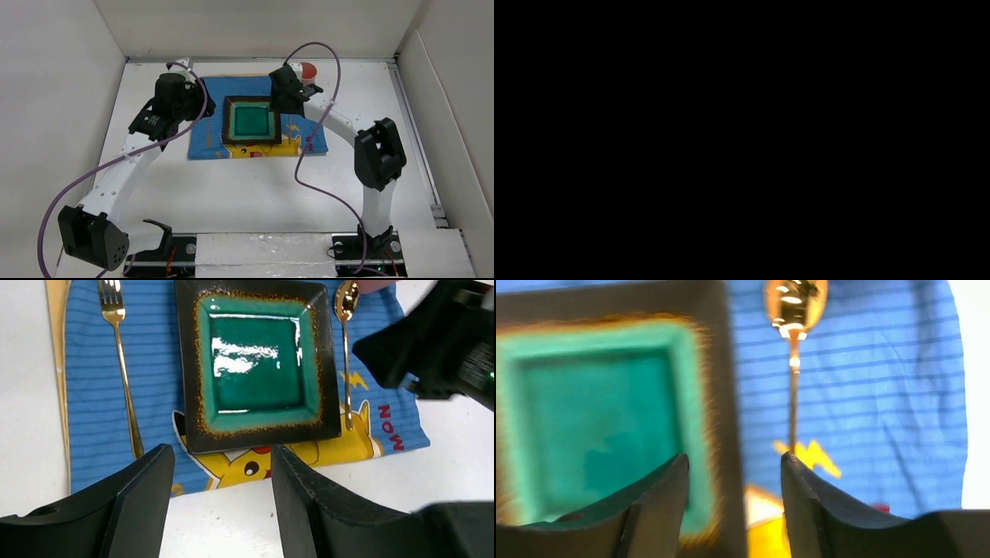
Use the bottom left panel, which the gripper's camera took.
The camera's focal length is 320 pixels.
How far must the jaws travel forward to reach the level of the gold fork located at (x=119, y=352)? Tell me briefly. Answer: The gold fork located at (x=119, y=352): 188 mm.
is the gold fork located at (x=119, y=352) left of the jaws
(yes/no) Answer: yes
